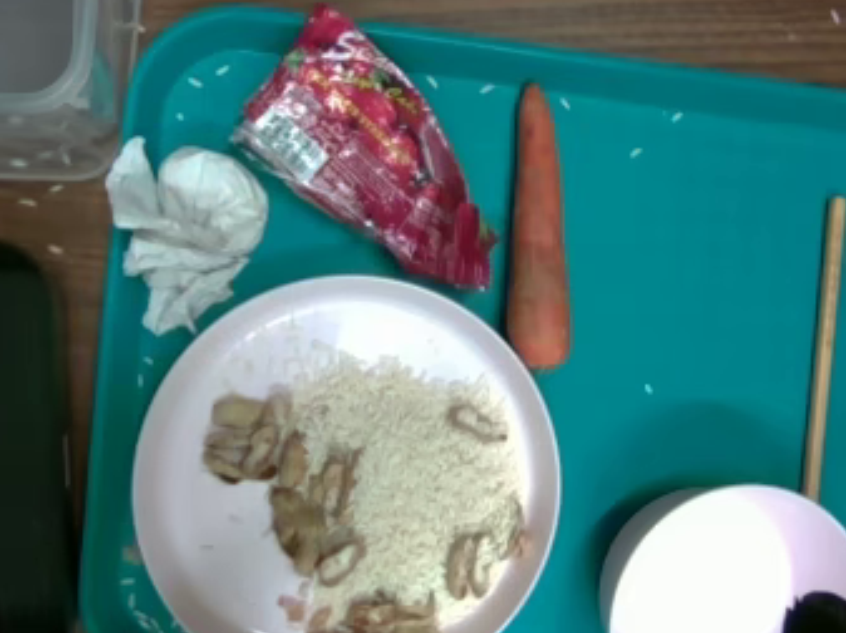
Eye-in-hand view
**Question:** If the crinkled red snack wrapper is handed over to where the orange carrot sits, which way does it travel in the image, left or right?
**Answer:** right

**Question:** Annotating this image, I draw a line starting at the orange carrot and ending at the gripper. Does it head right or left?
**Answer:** left

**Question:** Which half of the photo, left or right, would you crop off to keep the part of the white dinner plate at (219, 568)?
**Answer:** right

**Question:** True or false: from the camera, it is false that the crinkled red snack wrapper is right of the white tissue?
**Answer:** false

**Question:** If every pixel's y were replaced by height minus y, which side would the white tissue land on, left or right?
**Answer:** left

